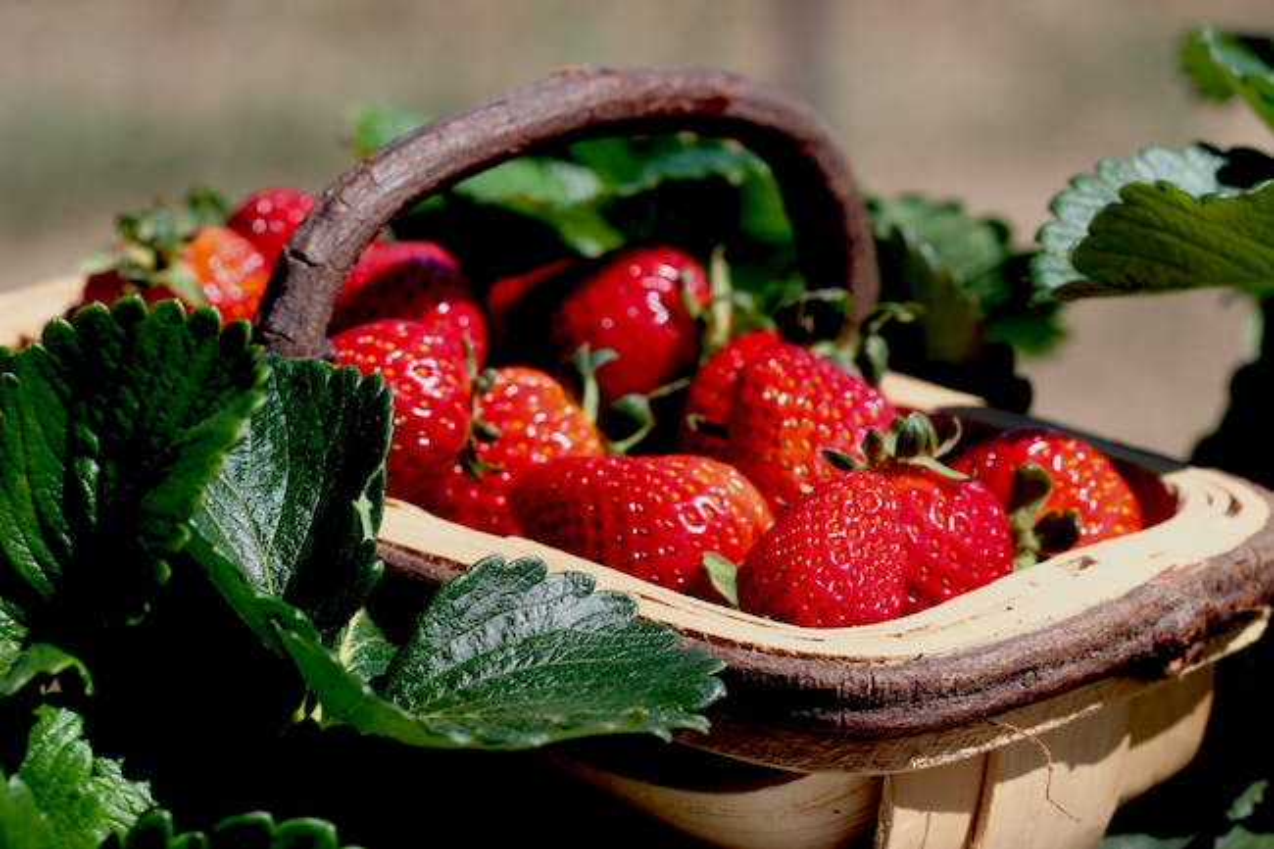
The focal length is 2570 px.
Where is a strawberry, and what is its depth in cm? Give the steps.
Pixel: (879, 538)
Endpoints: (737, 593), (992, 493)
Size in the image = √((992 − 737)² + (593 − 493)²) = 274 px
Real size ≈ 4.5 cm
Depth = focal length × real size ÷ size in the image = 2570 × 4.5 ÷ 274 = 42.2 cm
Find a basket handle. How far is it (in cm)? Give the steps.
Pixel: (567, 120)
Endpoints: (296, 232), (832, 144)
Size in the image = √((832 − 296)² + (232 − 144)²) = 543 px
Real size ≈ 9.8 cm
Depth = focal length × real size ÷ size in the image = 2570 × 9.8 ÷ 543 = 46.4 cm
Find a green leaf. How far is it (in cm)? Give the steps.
Pixel: (520, 667)
Endpoints: (304, 675), (720, 663)
Size in the image = √((720 − 304)² + (675 − 663)²) = 416 px
Real size ≈ 6.1 cm
Depth = focal length × real size ÷ size in the image = 2570 × 6.1 ÷ 416 = 37.7 cm
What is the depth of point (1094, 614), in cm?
40.0
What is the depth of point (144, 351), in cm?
37.2
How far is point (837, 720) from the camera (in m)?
0.38
